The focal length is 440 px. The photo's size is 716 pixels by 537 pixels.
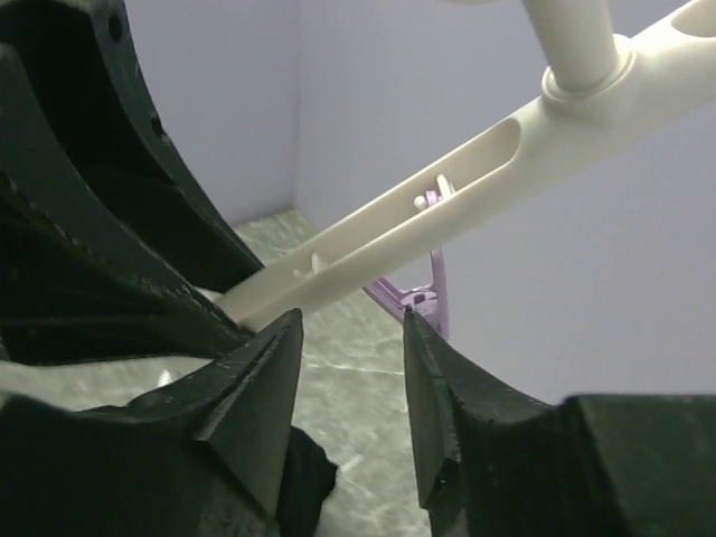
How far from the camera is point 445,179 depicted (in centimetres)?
13.9

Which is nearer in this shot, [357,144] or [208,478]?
[208,478]

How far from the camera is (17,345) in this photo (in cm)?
13.9

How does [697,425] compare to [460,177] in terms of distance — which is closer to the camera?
[697,425]

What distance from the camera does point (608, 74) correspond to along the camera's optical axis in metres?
0.105

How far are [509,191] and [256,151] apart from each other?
69.6cm

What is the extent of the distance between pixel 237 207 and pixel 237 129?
15.0 cm

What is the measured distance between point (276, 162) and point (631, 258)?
0.604 metres

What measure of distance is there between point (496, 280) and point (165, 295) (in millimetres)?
427

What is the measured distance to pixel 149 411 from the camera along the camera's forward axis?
65 millimetres

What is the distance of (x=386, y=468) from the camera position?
525 millimetres

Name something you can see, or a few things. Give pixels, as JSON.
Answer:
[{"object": "hanger", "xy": [448, 207]}]

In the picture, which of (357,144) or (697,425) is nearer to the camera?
(697,425)

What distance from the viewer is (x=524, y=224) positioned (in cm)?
45.6

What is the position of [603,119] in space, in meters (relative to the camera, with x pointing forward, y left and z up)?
(0.110, -0.060, 0.037)

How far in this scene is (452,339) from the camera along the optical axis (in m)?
0.604

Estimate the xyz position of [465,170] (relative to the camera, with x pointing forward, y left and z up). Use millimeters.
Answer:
(138, -31, 30)

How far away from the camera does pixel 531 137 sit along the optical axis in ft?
0.392
